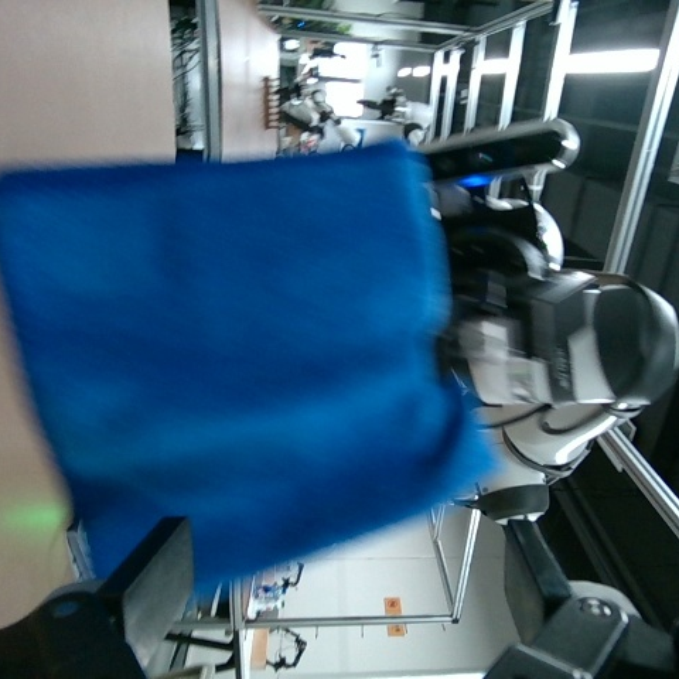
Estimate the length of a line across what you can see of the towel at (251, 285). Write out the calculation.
True size ≈ 12.6 cm
Opposite edges: (21, 366), (433, 221)
Size in pixels = √((433 - 21)² + (366 - 221)²) = 437 px
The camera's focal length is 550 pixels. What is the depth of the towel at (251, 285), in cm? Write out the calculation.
Distance from the camera = focal length × true size / size in pixels = 550 × 12.6 / 437 = 15.9 cm
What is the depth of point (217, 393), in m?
0.162
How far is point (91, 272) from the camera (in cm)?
14.7
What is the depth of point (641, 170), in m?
1.277
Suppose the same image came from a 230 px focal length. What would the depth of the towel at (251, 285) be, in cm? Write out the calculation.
Distance from the camera = focal length × true size / size in pixels = 230 × 12.6 / 437 = 6.6 cm
